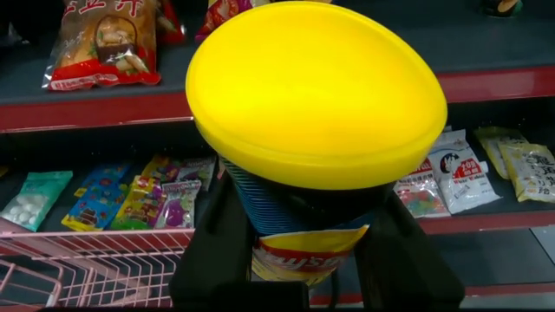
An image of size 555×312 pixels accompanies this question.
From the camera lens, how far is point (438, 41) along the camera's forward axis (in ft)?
1.47

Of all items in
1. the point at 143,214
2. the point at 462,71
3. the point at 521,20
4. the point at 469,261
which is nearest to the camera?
the point at 462,71

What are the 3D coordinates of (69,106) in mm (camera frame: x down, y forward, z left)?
(-82, 406, 310)

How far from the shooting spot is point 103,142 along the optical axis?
2.804ft

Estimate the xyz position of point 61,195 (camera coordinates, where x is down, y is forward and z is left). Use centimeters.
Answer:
(10.2, 84.3, 67.0)

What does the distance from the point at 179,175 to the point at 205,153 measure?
0.10 meters

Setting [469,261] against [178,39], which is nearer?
[178,39]

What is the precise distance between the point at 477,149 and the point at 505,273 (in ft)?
1.65

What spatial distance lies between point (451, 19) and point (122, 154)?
927 millimetres

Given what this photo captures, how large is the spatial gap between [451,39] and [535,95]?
143mm

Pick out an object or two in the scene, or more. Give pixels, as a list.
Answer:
- chip can [316,95]

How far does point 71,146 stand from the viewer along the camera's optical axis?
2.814 feet

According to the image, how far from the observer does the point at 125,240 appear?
1.604 ft

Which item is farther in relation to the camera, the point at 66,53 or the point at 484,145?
the point at 484,145

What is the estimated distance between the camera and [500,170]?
76.2 cm

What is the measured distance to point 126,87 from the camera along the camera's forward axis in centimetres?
41.1

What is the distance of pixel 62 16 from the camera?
577 millimetres

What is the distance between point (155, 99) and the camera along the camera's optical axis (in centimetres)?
39.7
